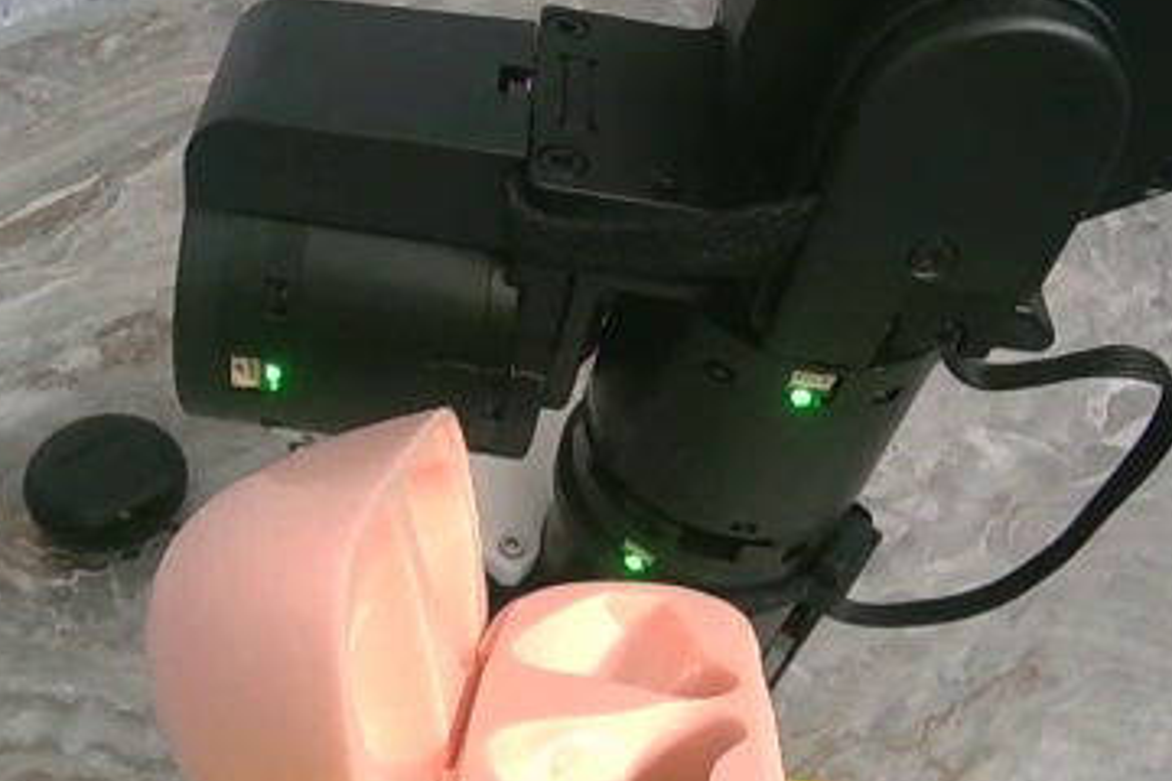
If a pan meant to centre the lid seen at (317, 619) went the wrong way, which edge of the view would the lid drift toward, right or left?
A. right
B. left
B
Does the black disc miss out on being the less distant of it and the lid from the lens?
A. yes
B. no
A
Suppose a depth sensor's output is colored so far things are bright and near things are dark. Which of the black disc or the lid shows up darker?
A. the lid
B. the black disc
A
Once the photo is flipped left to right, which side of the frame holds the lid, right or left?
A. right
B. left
A
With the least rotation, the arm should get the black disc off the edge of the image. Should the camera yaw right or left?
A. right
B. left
A
